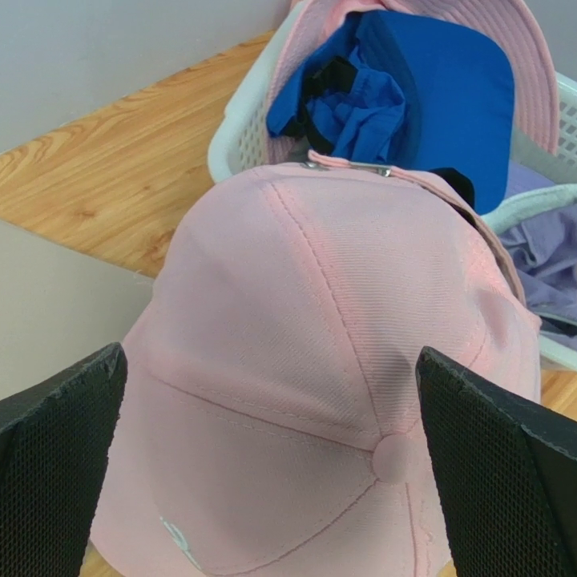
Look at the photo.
If the picture were mirrored horizontally, on which side of the blue cap @ column 428, row 97 would the pale pink baseball cap @ column 294, row 361 show up, left or right? right
Stitching this image onto the right end of a panorama, would the blue cap @ column 428, row 97 sit nearer the stitch line than the far edge? no
